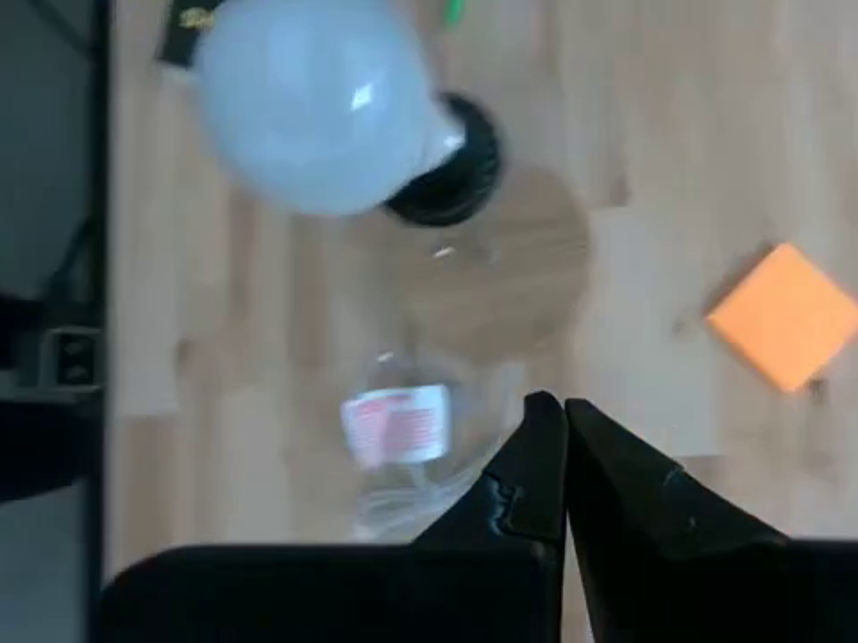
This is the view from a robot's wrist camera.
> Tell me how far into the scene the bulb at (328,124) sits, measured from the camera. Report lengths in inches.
5.2 inches.
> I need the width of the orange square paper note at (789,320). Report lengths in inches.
3.1 inches.
